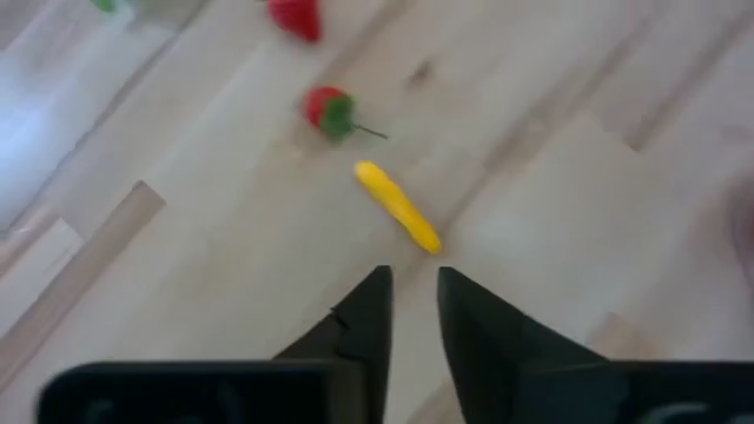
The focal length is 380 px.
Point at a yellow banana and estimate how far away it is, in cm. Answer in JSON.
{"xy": [385, 192], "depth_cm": 22.1}
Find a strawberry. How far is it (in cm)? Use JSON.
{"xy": [299, 25], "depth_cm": 22.2}
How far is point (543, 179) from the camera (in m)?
0.223
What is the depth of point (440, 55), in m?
0.232
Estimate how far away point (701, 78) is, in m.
0.221
